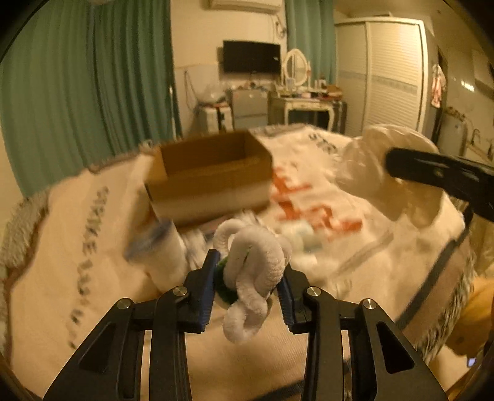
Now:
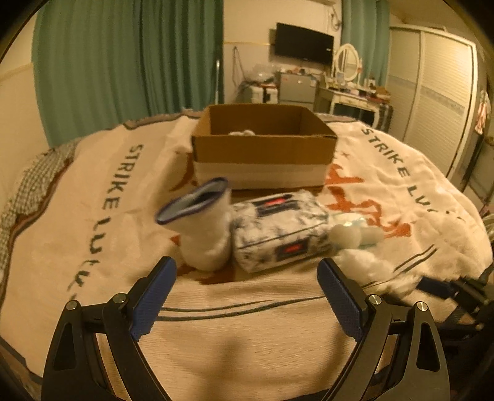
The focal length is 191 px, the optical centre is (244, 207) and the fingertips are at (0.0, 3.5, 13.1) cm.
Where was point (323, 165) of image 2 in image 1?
[264, 184]
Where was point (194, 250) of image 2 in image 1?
[160, 280]
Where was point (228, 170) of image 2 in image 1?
[180, 204]
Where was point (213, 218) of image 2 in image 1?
[167, 254]
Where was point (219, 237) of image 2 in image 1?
[176, 265]
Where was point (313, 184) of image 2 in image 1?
[259, 201]
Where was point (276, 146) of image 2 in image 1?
[214, 178]
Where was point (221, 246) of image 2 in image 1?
[181, 272]
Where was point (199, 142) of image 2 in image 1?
[150, 186]
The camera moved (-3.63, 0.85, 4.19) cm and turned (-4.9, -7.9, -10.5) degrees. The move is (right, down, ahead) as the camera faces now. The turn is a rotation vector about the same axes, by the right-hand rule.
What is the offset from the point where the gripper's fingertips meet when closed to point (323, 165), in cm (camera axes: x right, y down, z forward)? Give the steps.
In image 1: (264, 184)
Lens distortion: too large to triangulate
Depth: about 27.8 cm
Right of the camera: about 12.4 cm
Down from the camera: about -6.6 cm
Offset = (right, down, depth) - fingertips = (12.4, -6.6, 27.8) - (0.0, 3.5, 13.1) = (12.4, -10.1, 14.7) cm
Between the fingers? no
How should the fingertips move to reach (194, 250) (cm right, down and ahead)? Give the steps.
In image 1: (160, 280)
Lens distortion: too large to triangulate
Depth: about 19.0 cm
Right of the camera: about -5.2 cm
Down from the camera: about 4.5 cm
Offset = (right, down, depth) - fingertips = (-5.2, 4.5, 19.0) - (0.0, 3.5, 13.1) = (-5.2, 1.0, 5.9) cm
Between the fingers? no
